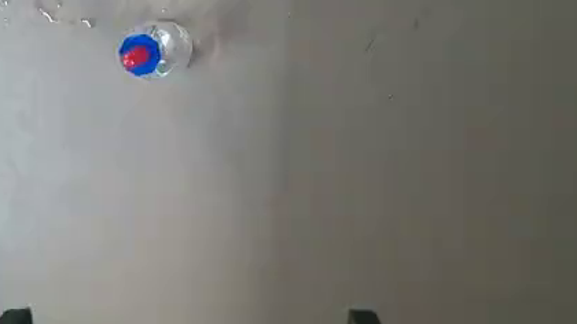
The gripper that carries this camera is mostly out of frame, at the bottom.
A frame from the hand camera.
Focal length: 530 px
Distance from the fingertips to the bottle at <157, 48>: 0.330 m.
